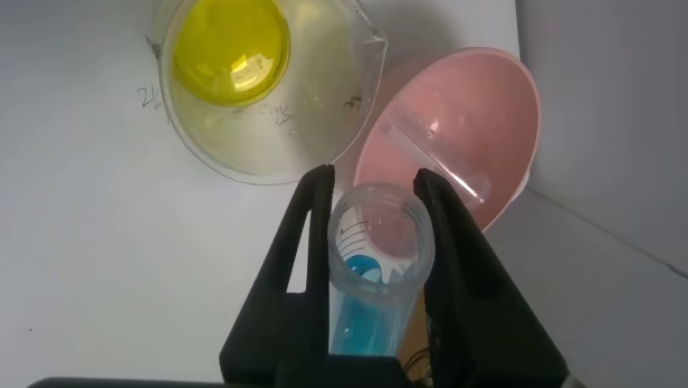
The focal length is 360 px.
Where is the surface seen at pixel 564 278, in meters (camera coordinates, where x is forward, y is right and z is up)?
(0.412, 0.252, -0.097)

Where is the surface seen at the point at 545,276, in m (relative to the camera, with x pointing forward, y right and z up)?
(0.430, 0.240, -0.098)

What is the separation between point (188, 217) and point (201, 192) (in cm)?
2.1

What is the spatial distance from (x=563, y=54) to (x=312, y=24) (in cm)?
19.7

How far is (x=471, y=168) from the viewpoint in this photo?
0.967ft

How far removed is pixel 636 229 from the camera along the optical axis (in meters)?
0.33

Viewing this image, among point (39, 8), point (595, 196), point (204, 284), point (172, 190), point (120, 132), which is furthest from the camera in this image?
point (595, 196)

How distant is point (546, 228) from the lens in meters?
0.43

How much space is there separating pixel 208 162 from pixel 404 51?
158 mm

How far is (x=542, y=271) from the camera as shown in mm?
432

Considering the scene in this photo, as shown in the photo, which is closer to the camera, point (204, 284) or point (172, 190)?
point (172, 190)

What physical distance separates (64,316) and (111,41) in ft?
0.61

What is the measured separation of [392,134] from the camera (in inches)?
10.89

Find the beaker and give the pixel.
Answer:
(312, 97)

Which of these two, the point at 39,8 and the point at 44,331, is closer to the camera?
the point at 39,8

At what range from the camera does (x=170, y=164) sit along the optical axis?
0.23 m

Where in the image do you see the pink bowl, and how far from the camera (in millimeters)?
(478, 92), 257 millimeters

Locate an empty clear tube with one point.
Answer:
(441, 164)

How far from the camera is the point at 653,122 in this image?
252 millimetres

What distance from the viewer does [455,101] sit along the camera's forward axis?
268 mm
